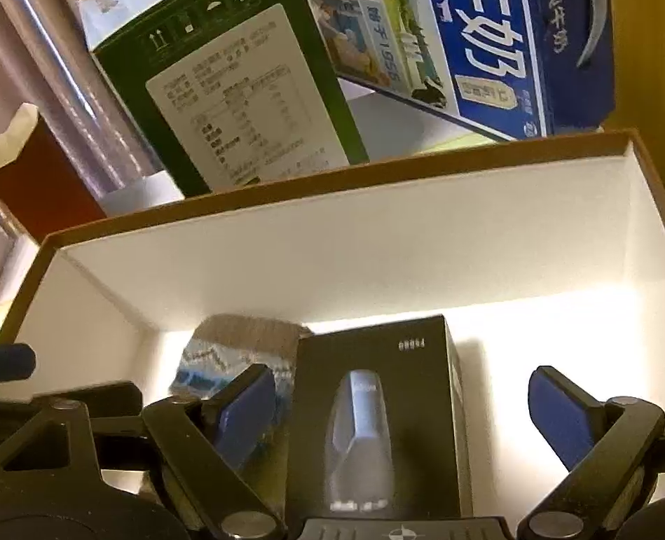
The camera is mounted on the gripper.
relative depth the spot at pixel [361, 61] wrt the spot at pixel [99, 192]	-97.2 centimeters
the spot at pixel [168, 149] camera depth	30.1 centimeters
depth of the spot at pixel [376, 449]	22.2 centimeters
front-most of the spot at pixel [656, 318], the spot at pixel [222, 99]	the spot at pixel [656, 318]
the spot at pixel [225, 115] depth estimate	30.6 centimeters
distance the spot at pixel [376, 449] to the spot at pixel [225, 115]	20.9 centimeters
